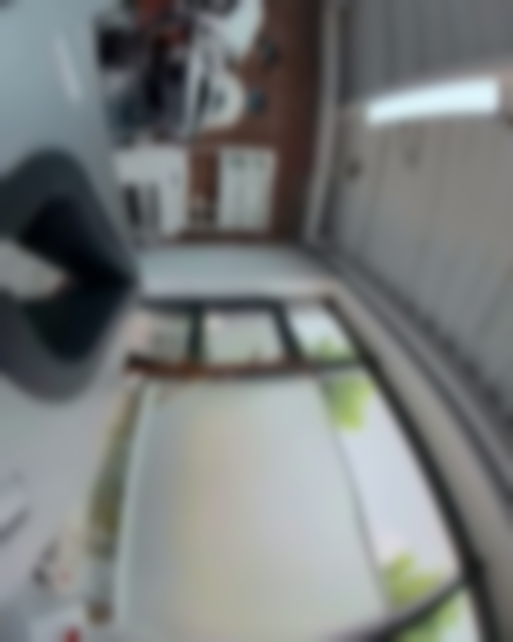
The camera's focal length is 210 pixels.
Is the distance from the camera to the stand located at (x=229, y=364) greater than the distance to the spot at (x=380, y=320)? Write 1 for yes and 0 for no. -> 0
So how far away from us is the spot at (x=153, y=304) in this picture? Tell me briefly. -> 2.10 m.
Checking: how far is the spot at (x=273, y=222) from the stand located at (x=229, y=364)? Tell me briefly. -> Roughly 2.59 m.
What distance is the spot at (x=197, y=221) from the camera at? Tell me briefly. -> Somewhere near 2.53 m.
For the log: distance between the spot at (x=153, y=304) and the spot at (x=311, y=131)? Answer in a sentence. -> My estimate is 3.06 m.
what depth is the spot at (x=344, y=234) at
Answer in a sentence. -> That's 2.51 m.
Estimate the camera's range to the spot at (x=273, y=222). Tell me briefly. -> 2.83 m, roughly.
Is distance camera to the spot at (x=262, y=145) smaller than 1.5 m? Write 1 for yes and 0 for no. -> 0
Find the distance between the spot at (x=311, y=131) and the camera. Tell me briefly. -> About 2.06 m.
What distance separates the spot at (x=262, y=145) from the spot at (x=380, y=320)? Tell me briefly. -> About 2.55 m, straight-line.
